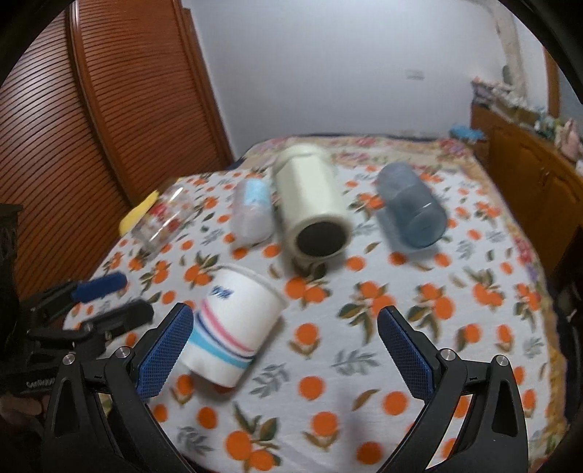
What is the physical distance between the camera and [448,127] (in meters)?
1.516

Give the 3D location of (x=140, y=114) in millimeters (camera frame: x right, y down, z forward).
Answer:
(-634, -556, 710)

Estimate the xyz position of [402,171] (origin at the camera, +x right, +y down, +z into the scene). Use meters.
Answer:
(0.143, -0.086, 0.239)

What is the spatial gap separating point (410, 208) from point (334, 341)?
15.3 centimetres

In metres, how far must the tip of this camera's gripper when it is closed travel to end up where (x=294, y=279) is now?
0.105

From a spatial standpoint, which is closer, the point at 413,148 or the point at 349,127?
the point at 413,148

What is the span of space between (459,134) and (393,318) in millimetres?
1962

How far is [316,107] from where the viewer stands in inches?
71.58

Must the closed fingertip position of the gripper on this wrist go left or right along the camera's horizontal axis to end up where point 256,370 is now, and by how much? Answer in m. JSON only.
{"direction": "left", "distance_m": 0.026}

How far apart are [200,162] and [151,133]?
1.228 feet

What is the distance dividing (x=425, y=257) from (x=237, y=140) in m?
2.432

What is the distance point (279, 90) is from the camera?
1.771 metres

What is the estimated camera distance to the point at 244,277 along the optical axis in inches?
6.42

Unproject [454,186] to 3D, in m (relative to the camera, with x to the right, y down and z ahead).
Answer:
(0.292, -0.095, 0.298)

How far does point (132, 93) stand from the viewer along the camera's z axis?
2.081ft

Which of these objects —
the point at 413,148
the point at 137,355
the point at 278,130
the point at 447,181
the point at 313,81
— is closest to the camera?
the point at 137,355

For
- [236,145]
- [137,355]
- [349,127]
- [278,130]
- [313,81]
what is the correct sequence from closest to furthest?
[137,355], [313,81], [349,127], [278,130], [236,145]

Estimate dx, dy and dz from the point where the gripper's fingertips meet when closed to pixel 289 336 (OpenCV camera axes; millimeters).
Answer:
(2, 48, 59)

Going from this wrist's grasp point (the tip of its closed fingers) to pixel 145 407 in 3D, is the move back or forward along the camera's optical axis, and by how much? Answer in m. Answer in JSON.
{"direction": "back", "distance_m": 0.087}

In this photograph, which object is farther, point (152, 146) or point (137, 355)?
point (152, 146)

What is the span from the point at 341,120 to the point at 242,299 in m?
2.138

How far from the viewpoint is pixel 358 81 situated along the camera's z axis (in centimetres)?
152.9

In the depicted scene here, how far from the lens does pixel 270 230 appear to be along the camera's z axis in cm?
27.7

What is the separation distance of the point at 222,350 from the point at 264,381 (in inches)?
2.05

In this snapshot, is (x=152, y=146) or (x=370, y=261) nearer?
(x=370, y=261)

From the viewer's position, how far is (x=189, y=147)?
3.433 ft

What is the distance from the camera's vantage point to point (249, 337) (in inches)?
6.01
